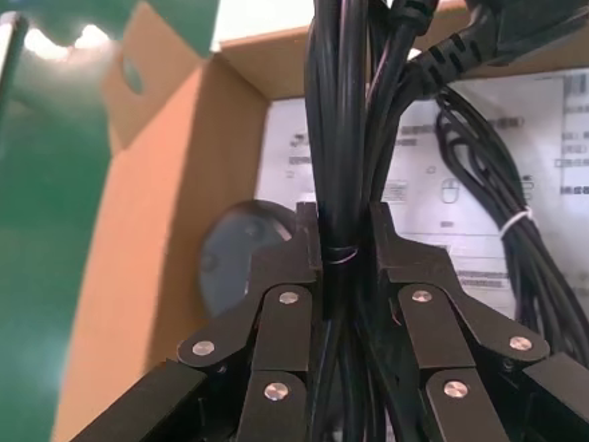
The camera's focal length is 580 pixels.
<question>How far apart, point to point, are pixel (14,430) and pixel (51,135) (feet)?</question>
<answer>2.4</answer>
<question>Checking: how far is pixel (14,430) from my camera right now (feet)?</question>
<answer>4.4</answer>
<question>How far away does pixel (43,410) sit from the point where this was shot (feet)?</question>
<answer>4.3</answer>
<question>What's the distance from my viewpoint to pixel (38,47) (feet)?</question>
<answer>5.6</answer>
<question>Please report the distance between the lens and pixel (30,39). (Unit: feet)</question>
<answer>5.7</answer>
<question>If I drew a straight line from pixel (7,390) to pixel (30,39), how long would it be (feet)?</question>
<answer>3.3</answer>
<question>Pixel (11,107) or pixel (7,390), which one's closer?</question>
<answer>pixel (7,390)</answer>
